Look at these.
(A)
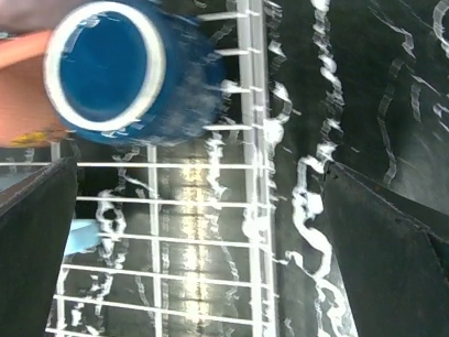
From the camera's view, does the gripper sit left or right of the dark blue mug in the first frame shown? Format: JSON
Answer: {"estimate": "right"}
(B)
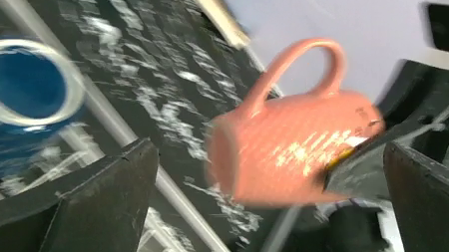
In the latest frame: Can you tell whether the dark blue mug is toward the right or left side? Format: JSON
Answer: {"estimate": "left"}
